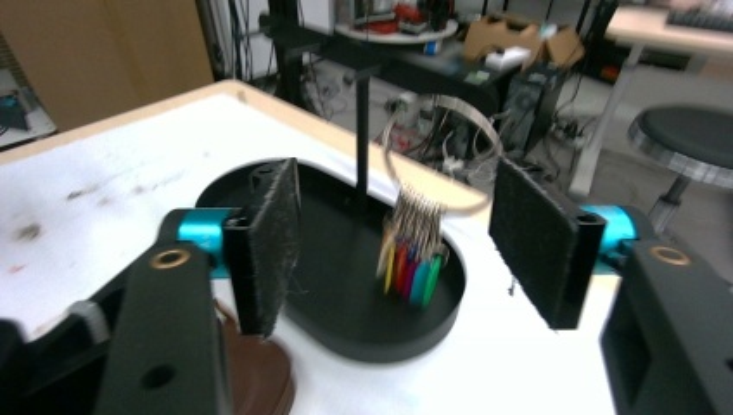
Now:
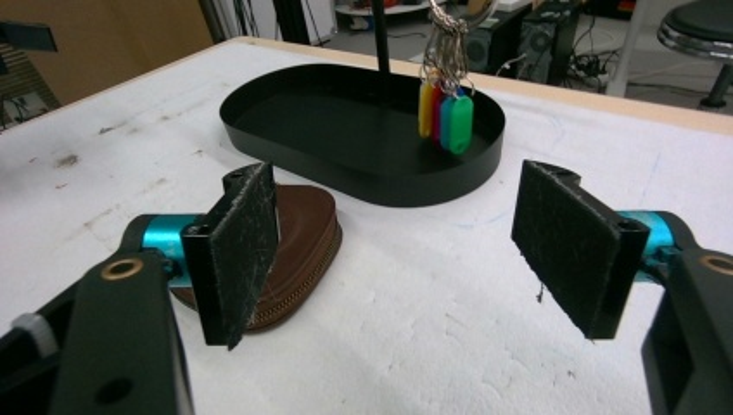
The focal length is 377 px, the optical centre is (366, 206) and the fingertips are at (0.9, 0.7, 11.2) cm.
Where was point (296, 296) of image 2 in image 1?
out of view
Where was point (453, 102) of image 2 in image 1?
[418, 269]
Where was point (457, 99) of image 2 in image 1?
[420, 268]
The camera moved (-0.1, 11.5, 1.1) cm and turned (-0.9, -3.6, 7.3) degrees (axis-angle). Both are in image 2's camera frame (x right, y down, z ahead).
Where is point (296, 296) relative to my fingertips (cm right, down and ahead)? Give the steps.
Same point in image 1: out of view, so can't triangulate
Estimated depth ≈ 21.5 cm
Right of the camera = (x - centre x) · depth / focal length = (296 - 366) · 21.5 / 377 = -4.0 cm
Down from the camera = (y - centre y) · depth / focal length = (296 - 206) · 21.5 / 377 = 5.1 cm
From the fingertips = (right, down, depth) - fingertips = (-4.0, 5.1, 21.5) - (0.9, 0.7, 11.2) = (-4.9, 4.4, 10.3) cm
Would the fingertips close on that exact spot? no
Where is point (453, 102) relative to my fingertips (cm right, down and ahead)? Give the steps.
Same point in image 1: (418, 269)
Lens distortion: small
With the camera's turn undone = (418, 269) rotated by (0.9, 3.6, -7.3) degrees = (449, 255)
Shift in y = 255 - 102 = 153 px
Pixels from centre = 255 - 206 = 49 px
Depth = (focal length · move down - pixels from centre · move ahead) / shift = (377 · 11.5 - 49 · 1.1) / 153 = (4335.5 - 53.9) / 153 = 4281.6 / 153 = 28.0 cm
Right of the camera = (x - centre x) · depth / focal length = (453 - 366) · 28.0 / 377 = 6.5 cm
Down from the camera = (y - centre y) · depth / focal length = (102 - 206) · 28.0 / 377 = -7.7 cm
From the fingertips = (right, down, depth) - fingertips = (6.5, -7.7, 28.0) - (0.9, 0.7, 11.2) = (5.6, -8.4, 16.8) cm
Would the fingertips close on that exact spot? no
